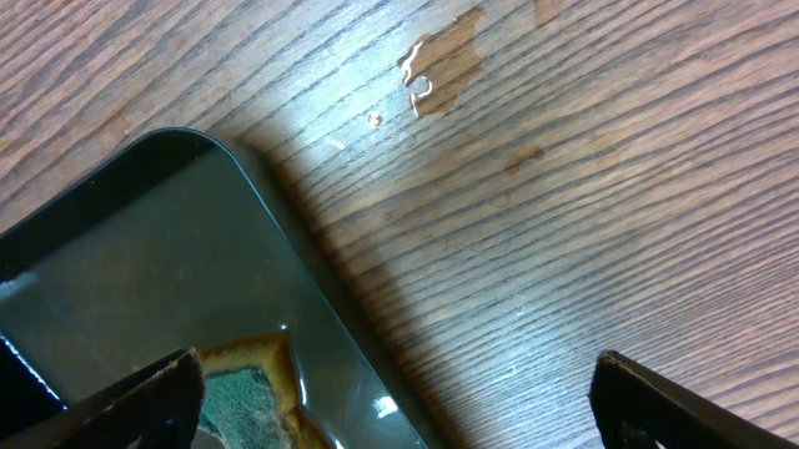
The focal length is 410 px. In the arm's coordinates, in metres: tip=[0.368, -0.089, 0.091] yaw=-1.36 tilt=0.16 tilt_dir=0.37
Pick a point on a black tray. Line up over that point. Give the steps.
Black tray: pixel (165, 261)
Going straight down, the gripper lands at: (402, 243)
Offset right in the image ≈ -0.113 m
Offset up in the image ≈ -0.012 m
Image right, in the arm's axes = (cos(yaw), sin(yaw)) = (cos(-1.36), sin(-1.36)) = (0.209, -0.978)
Image up, in the arm's axes = (-sin(yaw), cos(yaw)) = (0.978, 0.209)
Move = offset right × image right + offset up × image up = -0.113 × (0.209, -0.978) + (-0.012) × (0.978, 0.209) = (-0.035, 0.108) m
New position = tip + move = (0.368, -0.089) + (-0.035, 0.108) = (0.333, 0.019) m
Length of the move = √((-0.035)² + 0.108²) = 0.114 m
Lined up before the move (within 0.02 m)? 0.114 ≥ 0.02, so no
